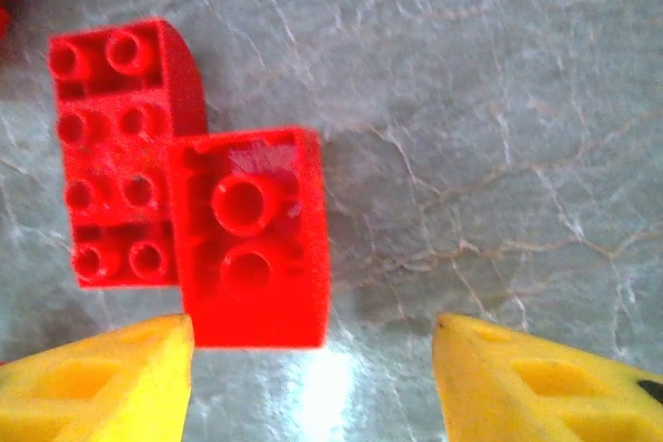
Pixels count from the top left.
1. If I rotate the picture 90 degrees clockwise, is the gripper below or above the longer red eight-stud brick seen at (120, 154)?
Below
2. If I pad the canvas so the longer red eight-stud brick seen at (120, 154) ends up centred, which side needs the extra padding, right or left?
Left
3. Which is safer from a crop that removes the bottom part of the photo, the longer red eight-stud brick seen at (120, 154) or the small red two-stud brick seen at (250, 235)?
The longer red eight-stud brick
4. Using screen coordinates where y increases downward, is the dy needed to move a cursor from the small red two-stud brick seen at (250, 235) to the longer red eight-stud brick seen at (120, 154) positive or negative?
Negative
